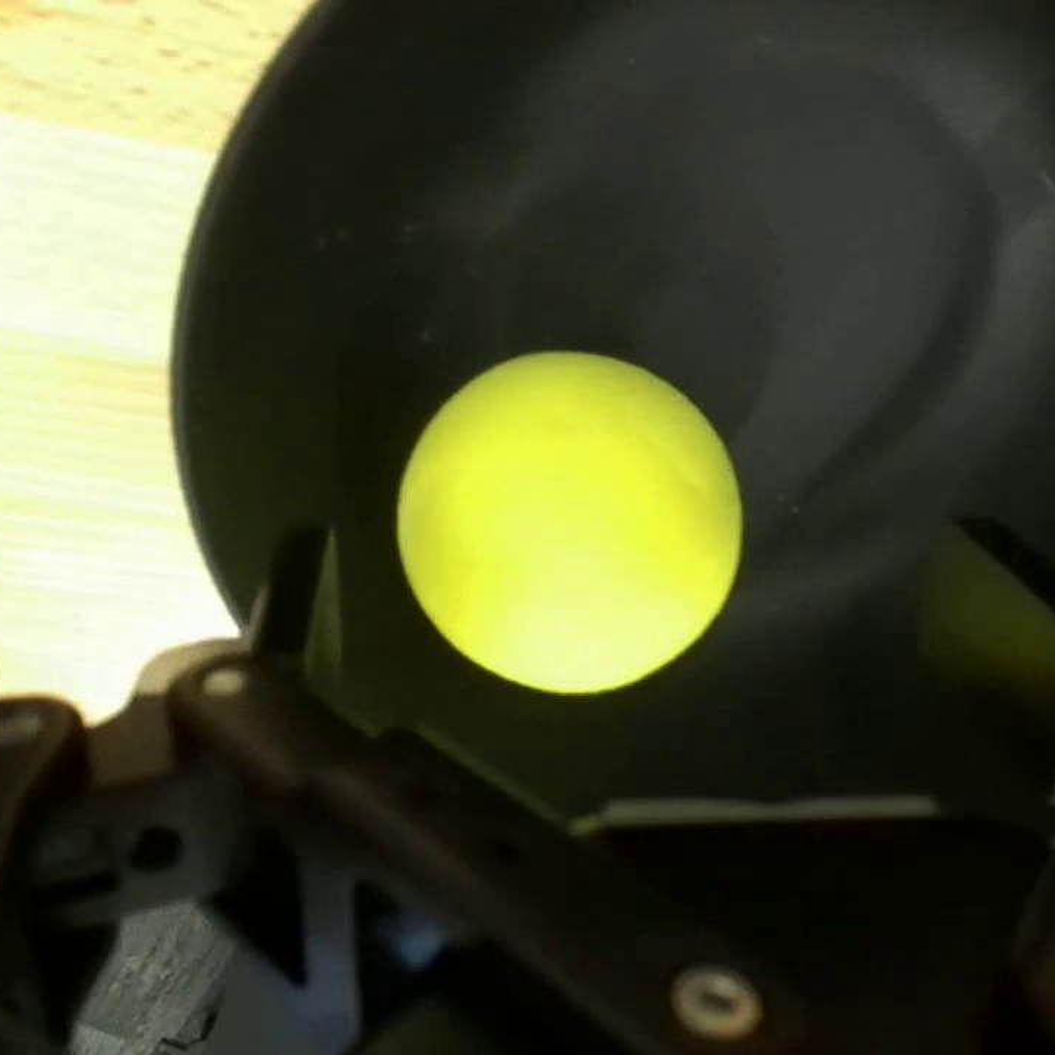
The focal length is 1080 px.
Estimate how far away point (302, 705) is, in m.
0.11
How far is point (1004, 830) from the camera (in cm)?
9.2
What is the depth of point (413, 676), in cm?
19.2
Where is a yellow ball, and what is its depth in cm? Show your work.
Location: (566, 485)
Edges: (448, 401), (691, 643)
Apparent size = sqrt((691 - 448)**2 + (643 - 401)**2) = 343 px
Real size ~ 5.3 cm
Distance = focal length * real size / apparent size = 1080 * 5.3 / 343 = 16.7 cm
